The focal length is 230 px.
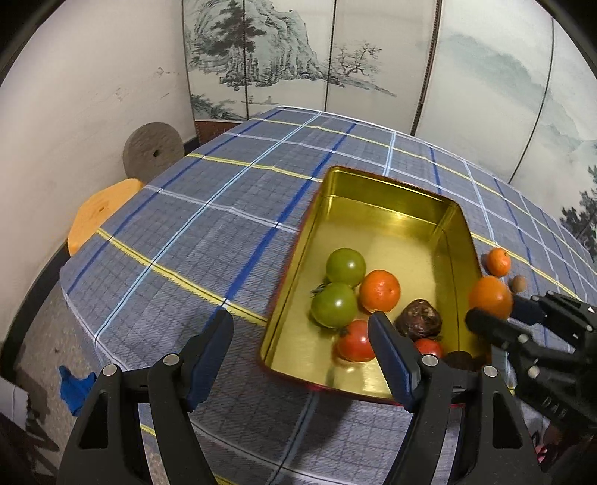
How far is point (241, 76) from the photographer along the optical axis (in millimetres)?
1011

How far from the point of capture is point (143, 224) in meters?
0.255

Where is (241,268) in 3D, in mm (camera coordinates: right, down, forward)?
(-57, 15, 221)

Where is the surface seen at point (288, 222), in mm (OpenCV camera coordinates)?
(-12, -35, 265)

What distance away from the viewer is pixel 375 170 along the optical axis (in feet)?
1.173

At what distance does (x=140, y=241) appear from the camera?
23.6 centimetres

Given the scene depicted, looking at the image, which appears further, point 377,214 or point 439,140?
point 439,140

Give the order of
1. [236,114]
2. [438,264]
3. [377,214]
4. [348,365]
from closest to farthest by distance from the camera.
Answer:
[348,365], [438,264], [377,214], [236,114]

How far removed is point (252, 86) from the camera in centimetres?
104.7

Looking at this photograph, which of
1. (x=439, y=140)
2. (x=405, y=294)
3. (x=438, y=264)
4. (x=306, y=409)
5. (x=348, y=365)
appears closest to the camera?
(x=306, y=409)

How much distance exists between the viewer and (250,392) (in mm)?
148

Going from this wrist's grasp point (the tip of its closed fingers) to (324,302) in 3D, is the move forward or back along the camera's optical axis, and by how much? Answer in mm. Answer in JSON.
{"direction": "forward", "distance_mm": 38}

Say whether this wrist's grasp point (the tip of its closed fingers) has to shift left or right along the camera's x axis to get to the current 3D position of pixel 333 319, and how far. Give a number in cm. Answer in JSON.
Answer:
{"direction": "right", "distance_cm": 2.6}

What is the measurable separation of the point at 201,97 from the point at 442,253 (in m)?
1.661

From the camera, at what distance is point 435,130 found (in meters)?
0.691

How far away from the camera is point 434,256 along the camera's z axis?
0.791 ft

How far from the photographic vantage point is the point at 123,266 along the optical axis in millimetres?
211

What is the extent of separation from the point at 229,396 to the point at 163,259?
6.35 inches

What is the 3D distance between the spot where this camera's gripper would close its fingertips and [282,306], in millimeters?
54

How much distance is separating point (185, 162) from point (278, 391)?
386mm

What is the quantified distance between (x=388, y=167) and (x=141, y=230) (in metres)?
0.404

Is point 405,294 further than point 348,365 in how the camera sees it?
Yes

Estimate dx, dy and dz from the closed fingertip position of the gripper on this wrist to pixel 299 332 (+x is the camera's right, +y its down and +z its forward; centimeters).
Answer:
(0.1, 3.1, 5.1)

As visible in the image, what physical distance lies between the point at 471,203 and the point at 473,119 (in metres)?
0.595

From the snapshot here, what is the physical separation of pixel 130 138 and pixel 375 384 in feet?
5.192

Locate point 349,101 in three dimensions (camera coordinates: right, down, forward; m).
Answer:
(0.236, -0.705, 0.884)

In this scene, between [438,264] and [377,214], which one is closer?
[438,264]
